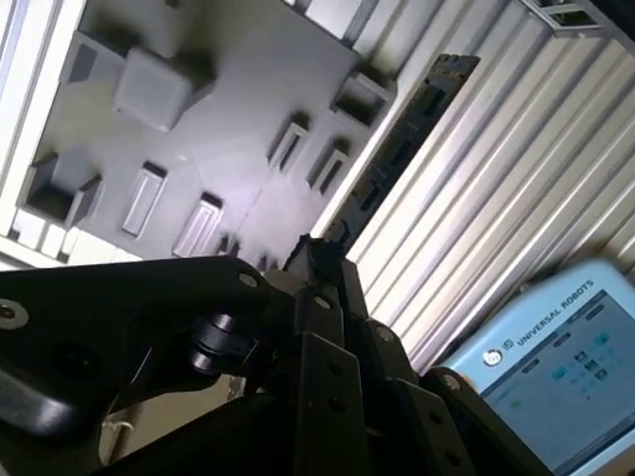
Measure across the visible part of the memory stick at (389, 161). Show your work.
True size ≈ 6.0 cm
Endpoints: (347, 225), (460, 56)
Size in pixels = √((460 − 347)² + (225 − 56)²) = 203 px
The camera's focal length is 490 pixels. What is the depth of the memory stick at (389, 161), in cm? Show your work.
Depth = focal length × true size / size in pixels = 490 × 6.0 / 203 = 14.5 cm
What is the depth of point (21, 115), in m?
0.350
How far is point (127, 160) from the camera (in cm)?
36.1
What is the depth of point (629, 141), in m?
0.382
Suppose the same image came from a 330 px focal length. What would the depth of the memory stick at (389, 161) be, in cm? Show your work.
Depth = focal length × true size / size in pixels = 330 × 6.0 / 203 = 9.8 cm
